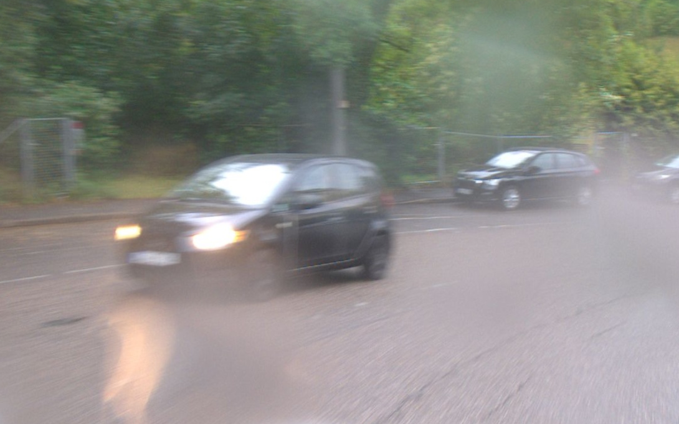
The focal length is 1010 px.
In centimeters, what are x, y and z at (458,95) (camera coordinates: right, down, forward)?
(387, -362, 3252)

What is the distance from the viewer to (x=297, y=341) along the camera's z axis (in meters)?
8.73

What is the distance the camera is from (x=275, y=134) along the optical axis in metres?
26.8

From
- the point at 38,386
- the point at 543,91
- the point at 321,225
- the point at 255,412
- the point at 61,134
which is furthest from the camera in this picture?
the point at 543,91

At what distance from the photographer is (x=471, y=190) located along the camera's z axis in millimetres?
24701

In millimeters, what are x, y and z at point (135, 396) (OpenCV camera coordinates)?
(-1309, 1128, 6608)

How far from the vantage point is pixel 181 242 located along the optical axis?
11.0 metres

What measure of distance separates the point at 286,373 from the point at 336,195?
15.6 feet

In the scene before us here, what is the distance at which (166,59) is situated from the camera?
3022 centimetres

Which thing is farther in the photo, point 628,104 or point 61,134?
point 628,104

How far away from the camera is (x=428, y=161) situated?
3097 cm

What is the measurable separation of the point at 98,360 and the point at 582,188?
66.4 ft

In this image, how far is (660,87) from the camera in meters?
32.7

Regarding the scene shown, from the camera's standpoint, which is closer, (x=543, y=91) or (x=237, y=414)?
(x=237, y=414)

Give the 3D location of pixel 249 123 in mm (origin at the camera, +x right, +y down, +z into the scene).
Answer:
(-2448, -2308, 27643)

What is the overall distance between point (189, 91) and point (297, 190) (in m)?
18.3

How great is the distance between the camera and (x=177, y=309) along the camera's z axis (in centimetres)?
1044

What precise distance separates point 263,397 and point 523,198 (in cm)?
1922

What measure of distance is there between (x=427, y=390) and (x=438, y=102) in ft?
86.0

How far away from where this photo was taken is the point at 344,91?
85.7 ft

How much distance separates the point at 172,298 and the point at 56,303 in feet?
3.96

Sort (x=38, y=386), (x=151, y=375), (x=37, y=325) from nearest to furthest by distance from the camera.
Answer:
1. (x=38, y=386)
2. (x=151, y=375)
3. (x=37, y=325)

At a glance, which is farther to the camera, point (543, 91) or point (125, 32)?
point (543, 91)
